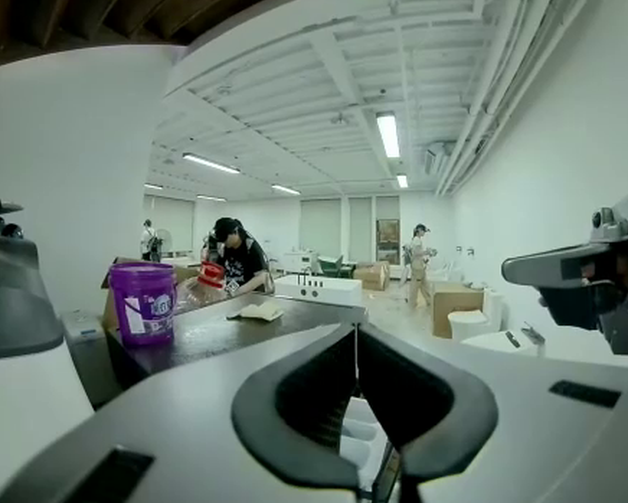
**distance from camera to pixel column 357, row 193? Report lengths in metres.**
It's roughly 4.796m from the lens.

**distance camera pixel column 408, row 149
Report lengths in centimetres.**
Its depth is about 307.8cm.

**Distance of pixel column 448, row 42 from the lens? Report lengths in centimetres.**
Approximately 102.1cm.

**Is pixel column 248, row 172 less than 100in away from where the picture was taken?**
No.

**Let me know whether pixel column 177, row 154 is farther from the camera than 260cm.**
Yes.

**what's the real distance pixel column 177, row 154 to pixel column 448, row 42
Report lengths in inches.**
Around 173.9in.

